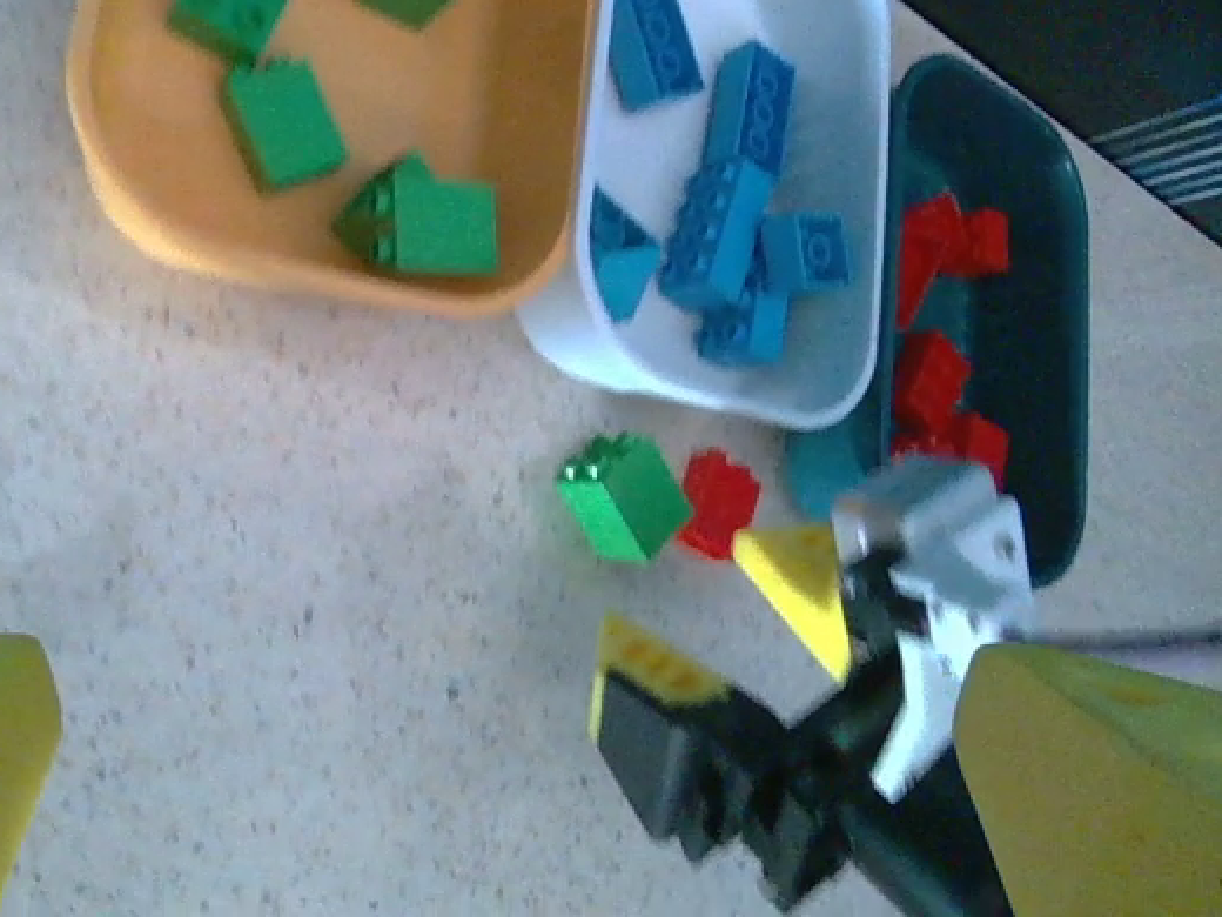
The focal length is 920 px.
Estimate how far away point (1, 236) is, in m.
0.282
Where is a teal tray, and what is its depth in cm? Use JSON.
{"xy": [969, 139], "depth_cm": 48.8}
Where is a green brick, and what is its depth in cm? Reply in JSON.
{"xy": [226, 10], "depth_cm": 30.5}
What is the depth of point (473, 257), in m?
0.308
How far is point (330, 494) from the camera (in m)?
0.325
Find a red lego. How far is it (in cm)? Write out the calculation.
Pixel: (722, 492)
Endpoints: (692, 549), (734, 464)
Apparent size = sqrt((734 - 692)^2 + (549 - 464)^2) = 95 px
Real size ≈ 4.1 cm
Depth = focal length * real size / apparent size = 920 * 4.1 / 95 = 39.7 cm
